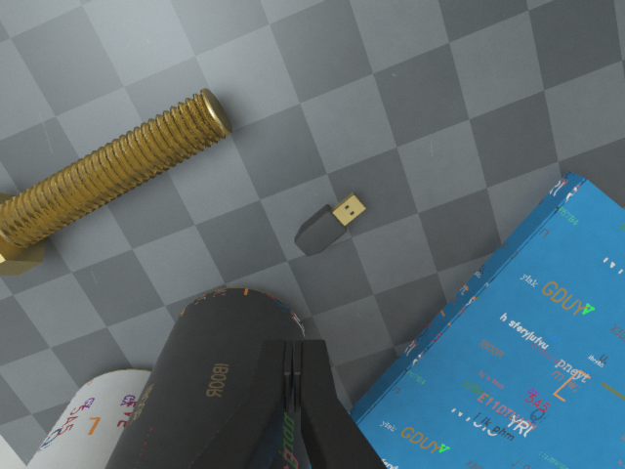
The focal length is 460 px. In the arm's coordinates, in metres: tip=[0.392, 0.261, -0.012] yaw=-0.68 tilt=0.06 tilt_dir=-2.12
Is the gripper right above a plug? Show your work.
Plug: pixel (327, 225)
Going straight down, the gripper lands at: (297, 261)
Error right in the image ≈ 0.013 m
Error up in the image ≈ 0.022 m
Image right, in the arm's axes = (cos(yaw), sin(yaw)) = (cos(-0.68), sin(-0.68)) = (0.778, -0.629)
Image up, in the arm's axes = (-sin(yaw), cos(yaw)) = (0.629, 0.778)
Move = error right * image right + error up * image up = 0.013 * (0.778, -0.629) + 0.022 * (0.629, 0.778) = (0.024, 0.009) m
Target = tip + move = (0.392, 0.261) + (0.024, 0.009) = (0.416, 0.270) m
Length of the move = sqrt(0.024^2 + 0.009^2) = 0.026 m
Lined up (within 0.02 m)? 0.026 >= 0.02, so no
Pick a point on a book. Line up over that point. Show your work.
Book: pixel (519, 353)
Going straight down, the gripper lands at: (297, 261)
Error right in the image ≈ 0.104 m
Error up in the image ≈ -0.042 m
Image right, in the arm's axes = (cos(yaw), sin(yaw)) = (cos(-0.68), sin(-0.68)) = (0.778, -0.629)
Image up, in the arm's axes = (-sin(yaw), cos(yaw)) = (0.629, 0.778)
Move = error right * image right + error up * image up = 0.104 * (0.778, -0.629) + (-0.042) * (0.629, 0.778) = (0.054, -0.098) m
Target = tip + move = (0.392, 0.261) + (0.054, -0.098) = (0.446, 0.163) m
Length of the move = sqrt(0.054^2 + (-0.098)^2) = 0.112 m
Lined up before the move (within 0.02 m)? 0.112 >= 0.02, so no
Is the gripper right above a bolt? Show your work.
Bolt: pixel (105, 177)
Going straight down, the gripper lands at: (297, 261)
Error right in the image ≈ -0.071 m
Error up in the image ≈ 0.046 m
Image right, in the arm's axes = (cos(yaw), sin(yaw)) = (cos(-0.68), sin(-0.68)) = (0.778, -0.629)
Image up, in the arm's axes = (-sin(yaw), cos(yaw)) = (0.629, 0.778)
Move = error right * image right + error up * image up = -0.071 * (0.778, -0.629) + 0.046 * (0.629, 0.778) = (-0.026, 0.080) m
Target = tip + move = (0.392, 0.261) + (-0.026, 0.080) = (0.366, 0.341) m
Length of the move = sqrt((-0.026)^2 + 0.080^2) = 0.084 m
Lined up (within 0.02 m)? 0.084 >= 0.02, so no
